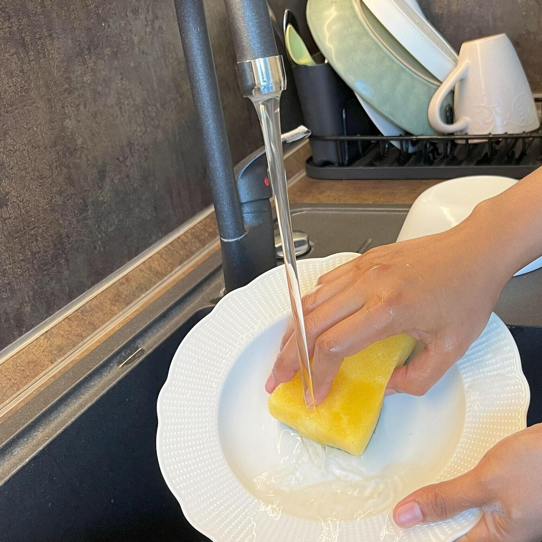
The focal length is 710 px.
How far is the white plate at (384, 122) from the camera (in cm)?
113.9
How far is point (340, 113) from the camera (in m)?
1.147
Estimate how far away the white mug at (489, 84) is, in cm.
106.7
